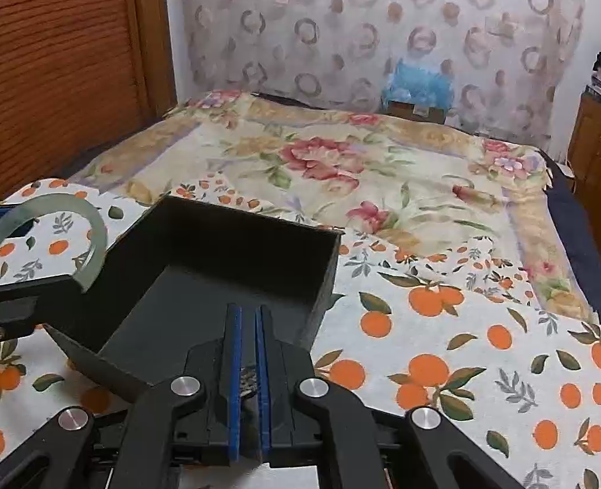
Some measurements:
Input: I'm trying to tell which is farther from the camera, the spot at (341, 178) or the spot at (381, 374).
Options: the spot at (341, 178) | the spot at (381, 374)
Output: the spot at (341, 178)
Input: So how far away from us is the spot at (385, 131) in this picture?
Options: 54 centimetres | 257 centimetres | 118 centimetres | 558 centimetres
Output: 118 centimetres
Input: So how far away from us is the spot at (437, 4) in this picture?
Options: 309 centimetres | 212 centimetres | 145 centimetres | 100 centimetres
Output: 145 centimetres
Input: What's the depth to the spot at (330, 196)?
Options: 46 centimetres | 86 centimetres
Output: 86 centimetres
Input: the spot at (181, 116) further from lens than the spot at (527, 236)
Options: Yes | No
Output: Yes
